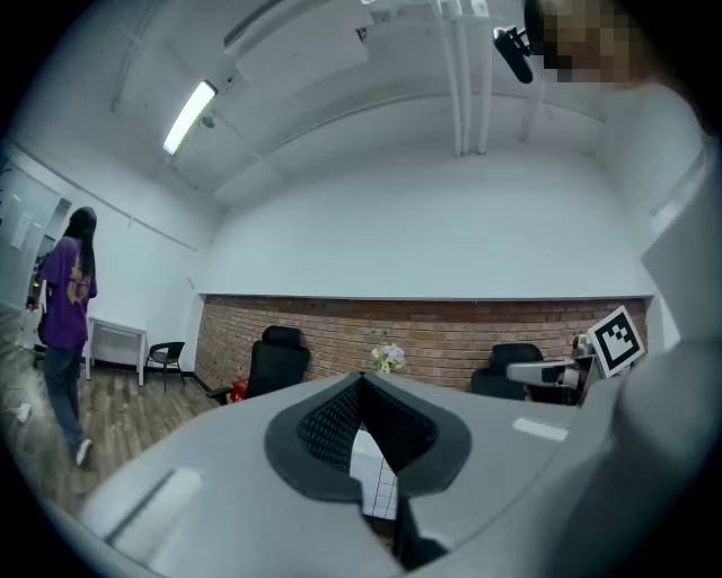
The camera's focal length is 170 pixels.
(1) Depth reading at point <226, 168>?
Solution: It's 1.83 m away.
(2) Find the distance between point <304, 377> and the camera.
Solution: Estimated at 1.24 m.
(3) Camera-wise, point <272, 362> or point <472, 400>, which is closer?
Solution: Point <472, 400> is closest.
